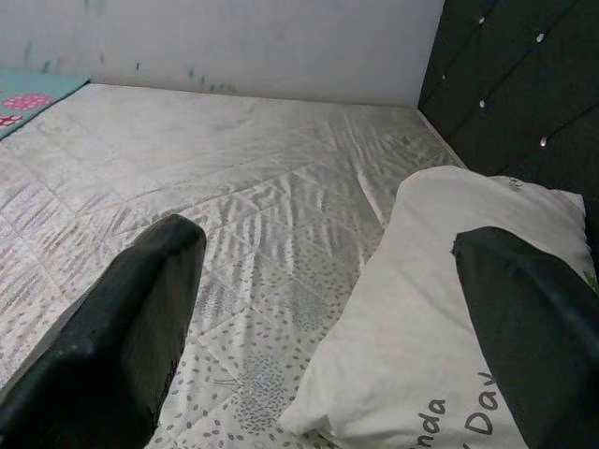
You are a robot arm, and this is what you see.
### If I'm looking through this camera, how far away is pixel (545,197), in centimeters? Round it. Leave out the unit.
64

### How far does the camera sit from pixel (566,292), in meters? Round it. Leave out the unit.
0.07

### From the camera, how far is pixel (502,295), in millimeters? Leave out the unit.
83

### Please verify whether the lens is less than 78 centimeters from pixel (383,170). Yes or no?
no

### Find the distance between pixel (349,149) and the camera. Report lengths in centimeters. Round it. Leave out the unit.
108

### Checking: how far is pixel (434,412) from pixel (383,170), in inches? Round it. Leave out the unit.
28

